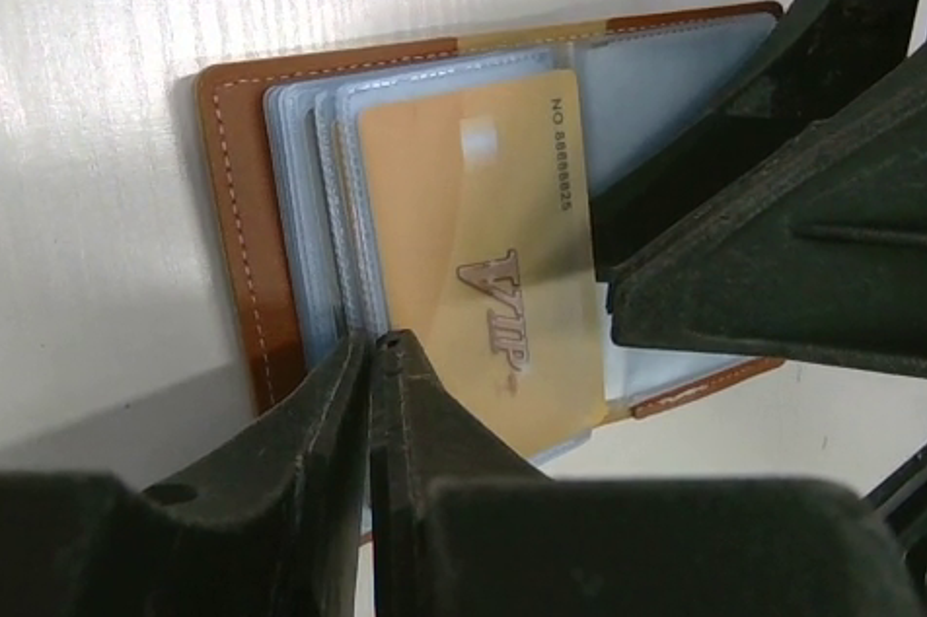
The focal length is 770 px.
Question: How should I move, left or right, to get my gripper in line with the tan-gold credit card @ x=478, y=185?
Answer: right

Question: the depth at the tan-gold credit card @ x=478, y=185, in centimetres?
Answer: 16.1

